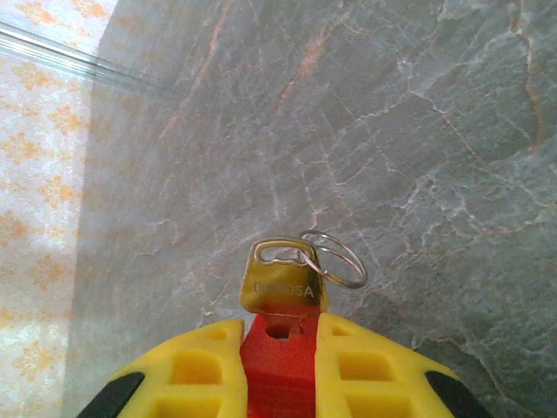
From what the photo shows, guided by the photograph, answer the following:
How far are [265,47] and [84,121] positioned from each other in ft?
2.025

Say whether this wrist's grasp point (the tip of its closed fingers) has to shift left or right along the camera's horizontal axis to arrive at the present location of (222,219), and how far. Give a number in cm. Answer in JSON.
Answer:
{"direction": "left", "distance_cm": 3.5}

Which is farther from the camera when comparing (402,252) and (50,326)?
(50,326)

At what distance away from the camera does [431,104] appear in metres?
0.106

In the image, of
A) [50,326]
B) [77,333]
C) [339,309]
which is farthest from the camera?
[50,326]

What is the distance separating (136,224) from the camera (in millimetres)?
324

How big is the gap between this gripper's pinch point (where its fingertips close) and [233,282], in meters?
0.091

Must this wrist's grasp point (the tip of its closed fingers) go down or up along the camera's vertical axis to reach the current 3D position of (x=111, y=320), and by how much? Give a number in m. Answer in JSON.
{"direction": "down", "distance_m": 0.082}

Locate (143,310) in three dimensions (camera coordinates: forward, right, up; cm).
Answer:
(28.1, -11.5, -8.7)

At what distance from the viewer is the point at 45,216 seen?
1.950 ft

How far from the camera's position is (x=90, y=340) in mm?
407

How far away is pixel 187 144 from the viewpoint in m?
0.251

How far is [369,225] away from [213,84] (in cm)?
16.1

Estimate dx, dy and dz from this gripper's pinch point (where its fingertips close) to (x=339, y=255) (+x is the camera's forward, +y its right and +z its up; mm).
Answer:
(34, 21, 17)

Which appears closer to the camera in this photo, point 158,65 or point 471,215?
point 471,215

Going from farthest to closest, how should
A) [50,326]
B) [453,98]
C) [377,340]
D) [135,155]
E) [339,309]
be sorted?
[50,326], [135,155], [339,309], [453,98], [377,340]

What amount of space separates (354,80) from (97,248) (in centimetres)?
41.6

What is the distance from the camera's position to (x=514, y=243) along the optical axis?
0.277ft

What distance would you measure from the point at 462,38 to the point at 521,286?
0.238 feet

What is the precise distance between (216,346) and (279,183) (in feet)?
0.318

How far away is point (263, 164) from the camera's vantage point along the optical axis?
0.173 m

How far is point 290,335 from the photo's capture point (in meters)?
0.087

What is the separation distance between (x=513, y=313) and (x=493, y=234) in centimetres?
2.0

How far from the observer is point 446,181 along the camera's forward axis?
3.92 inches

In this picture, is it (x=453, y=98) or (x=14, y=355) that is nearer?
(x=453, y=98)

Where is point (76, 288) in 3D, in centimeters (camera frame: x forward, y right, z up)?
(51.9, -31.7, -12.7)

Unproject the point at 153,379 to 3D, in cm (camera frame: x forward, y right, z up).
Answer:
(6.4, -2.4, -3.3)
